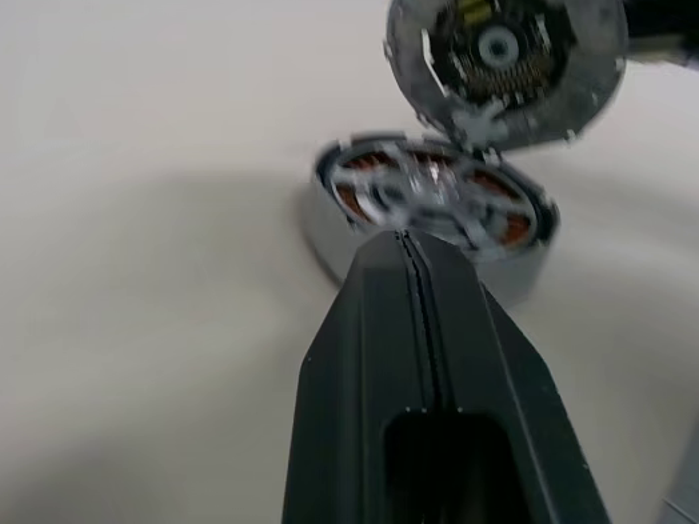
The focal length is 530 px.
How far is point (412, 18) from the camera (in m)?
0.167
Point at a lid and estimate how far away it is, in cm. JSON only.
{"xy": [507, 44], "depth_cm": 16.1}
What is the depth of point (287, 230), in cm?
19.9
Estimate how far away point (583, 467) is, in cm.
5.6
